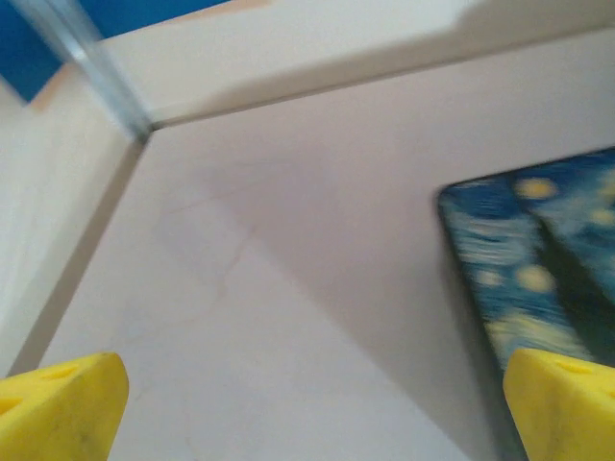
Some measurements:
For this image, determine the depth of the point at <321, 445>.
About 25.1 centimeters.
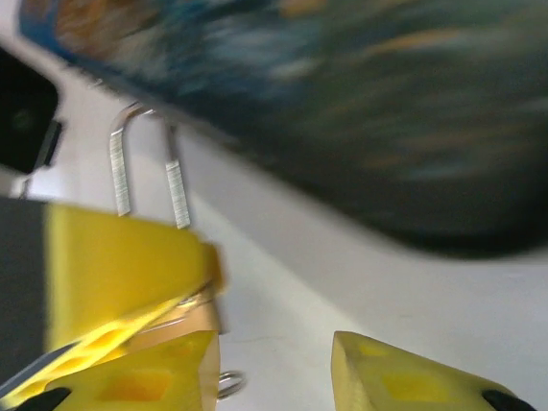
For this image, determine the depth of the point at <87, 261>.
About 8.6 centimeters.
